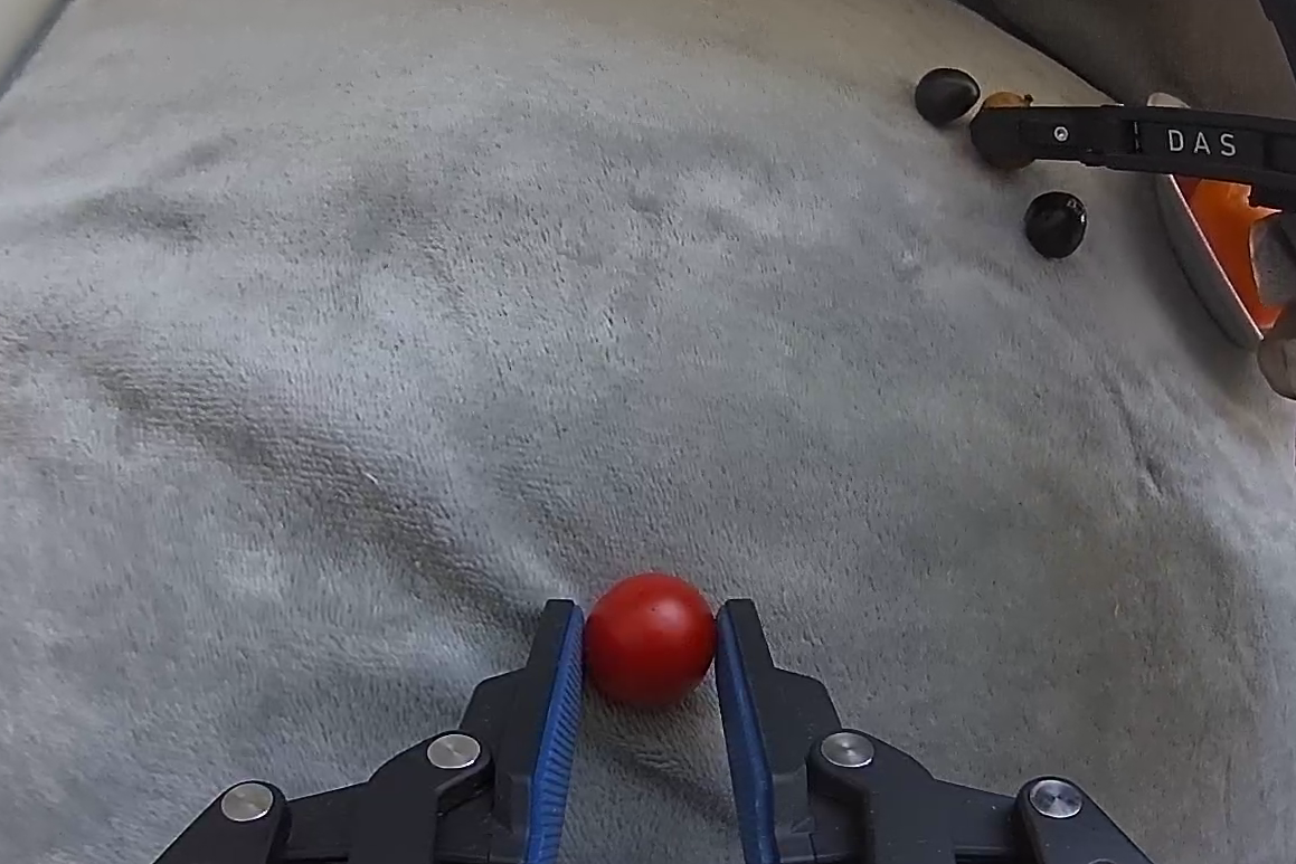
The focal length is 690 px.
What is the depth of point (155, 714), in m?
0.10
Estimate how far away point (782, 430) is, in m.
0.15
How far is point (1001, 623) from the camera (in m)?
0.15
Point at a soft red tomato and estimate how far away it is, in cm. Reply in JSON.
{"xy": [649, 638], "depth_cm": 11.0}
